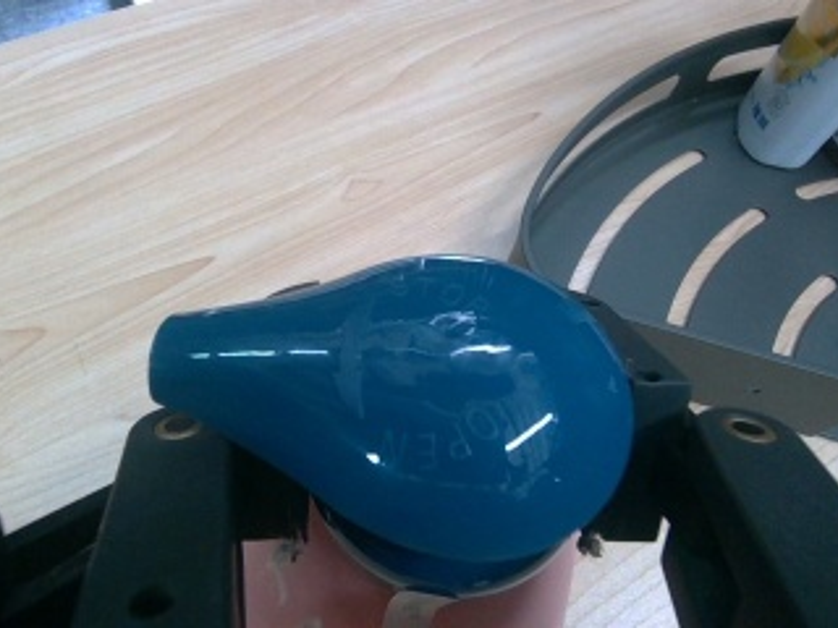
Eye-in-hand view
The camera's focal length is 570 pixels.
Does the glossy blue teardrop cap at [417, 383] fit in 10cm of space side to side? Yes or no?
Yes.
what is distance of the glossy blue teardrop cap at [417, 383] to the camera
About 0.070m.
